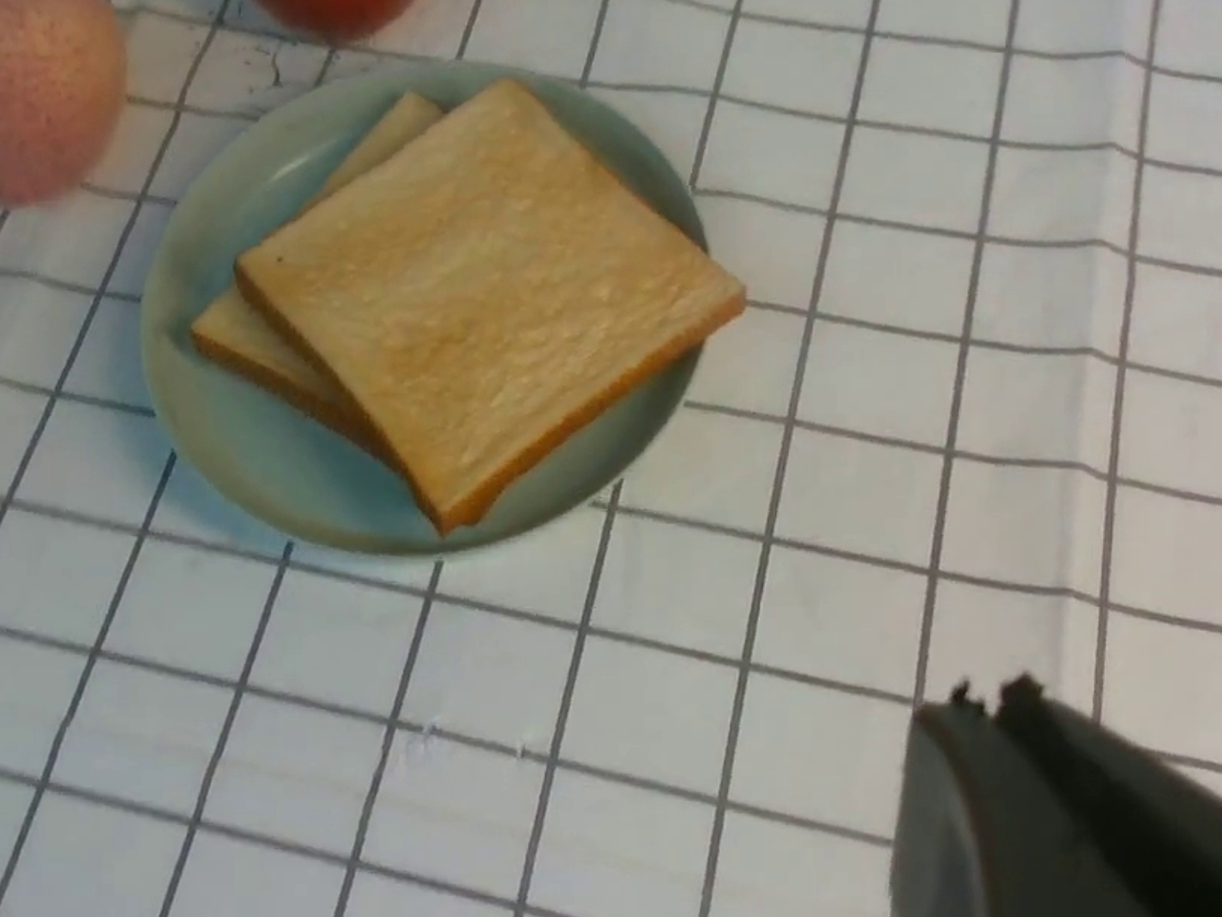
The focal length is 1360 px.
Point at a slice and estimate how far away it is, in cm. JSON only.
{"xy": [483, 286], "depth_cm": 41.6}
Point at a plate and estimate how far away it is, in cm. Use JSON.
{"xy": [277, 463], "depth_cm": 43.5}
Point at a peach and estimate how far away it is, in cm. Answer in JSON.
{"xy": [9, 48], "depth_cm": 43.6}
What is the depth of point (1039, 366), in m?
0.425
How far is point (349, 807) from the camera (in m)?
0.388
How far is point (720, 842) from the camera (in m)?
0.372
